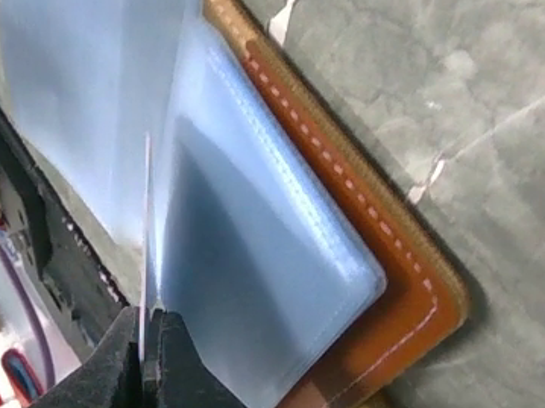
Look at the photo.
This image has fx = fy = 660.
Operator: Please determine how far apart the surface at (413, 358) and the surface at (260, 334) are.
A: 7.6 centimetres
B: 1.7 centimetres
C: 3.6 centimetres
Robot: C
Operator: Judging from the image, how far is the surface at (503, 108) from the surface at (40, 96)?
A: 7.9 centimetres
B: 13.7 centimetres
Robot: B
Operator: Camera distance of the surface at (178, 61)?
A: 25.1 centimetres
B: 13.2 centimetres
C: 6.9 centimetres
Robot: B
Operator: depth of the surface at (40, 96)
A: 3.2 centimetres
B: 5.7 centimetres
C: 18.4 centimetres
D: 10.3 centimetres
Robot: C
